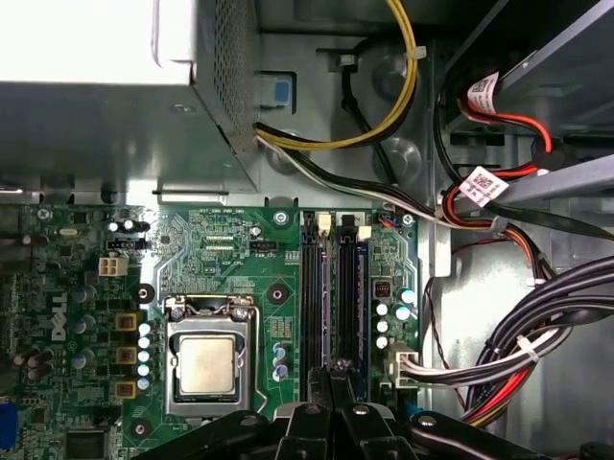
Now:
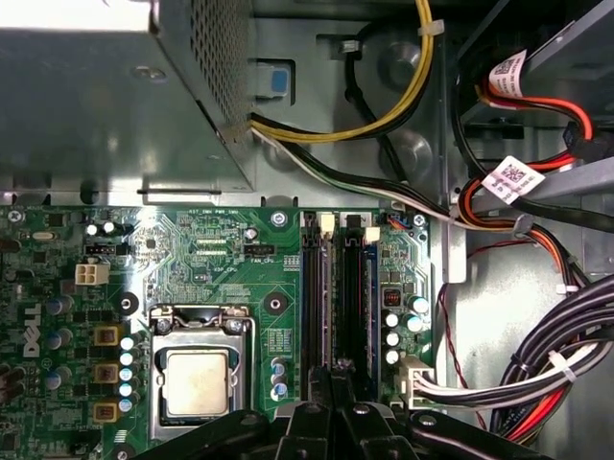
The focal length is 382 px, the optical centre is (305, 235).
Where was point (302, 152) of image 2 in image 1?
[302, 158]
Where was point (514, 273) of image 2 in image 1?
[495, 268]
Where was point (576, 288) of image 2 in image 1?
[543, 281]
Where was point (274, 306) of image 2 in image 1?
[276, 296]
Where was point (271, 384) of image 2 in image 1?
[273, 366]
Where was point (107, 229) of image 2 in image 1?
[127, 226]
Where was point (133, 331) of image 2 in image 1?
[150, 318]
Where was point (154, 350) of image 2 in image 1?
[169, 335]
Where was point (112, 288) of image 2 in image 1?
[131, 280]
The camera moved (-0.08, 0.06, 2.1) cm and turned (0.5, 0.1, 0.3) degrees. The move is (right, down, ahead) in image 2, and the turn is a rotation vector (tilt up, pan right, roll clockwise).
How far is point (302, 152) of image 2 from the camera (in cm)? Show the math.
Match in image 1: (302, 158)
Lens distortion: small
Corrected for the turn = (302, 158) rotated by (-0.5, -0.1, -0.3) degrees = (301, 161)
Parallax in y = 161 − 152 = 9 px, too small to triangulate
Depth by eye ≈ 18.9 cm
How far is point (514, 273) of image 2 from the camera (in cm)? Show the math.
Match in image 1: (495, 268)
Lens distortion: small
Corrected for the turn = (495, 268) rotated by (-0.5, -0.1, -0.3) degrees = (494, 270)
Parallax in x = 494 − 514 = -20 px
Pixels from centre = 494 − 305 = 189 px
Depth = (focal length × move right − pixels from centre × move ahead) ÷ parallax = (382 × (-0.08) − 189 × 2.1) ÷ (-20) = (-30.56 − 396.9) ÷ (-20) = -427.46 ÷ (-20) = 21.4 cm
